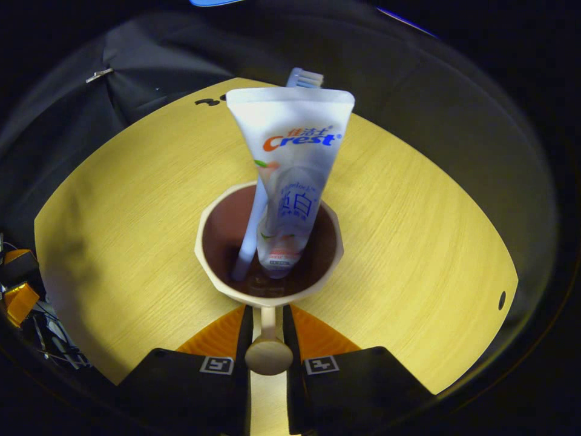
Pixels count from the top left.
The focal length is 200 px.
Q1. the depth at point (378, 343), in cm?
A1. 15.9 cm.

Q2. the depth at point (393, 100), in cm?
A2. 23.4 cm.

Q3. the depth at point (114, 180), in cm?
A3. 24.4 cm.

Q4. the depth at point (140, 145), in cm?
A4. 28.8 cm.

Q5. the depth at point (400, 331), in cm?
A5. 16.5 cm.

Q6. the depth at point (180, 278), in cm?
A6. 18.2 cm.

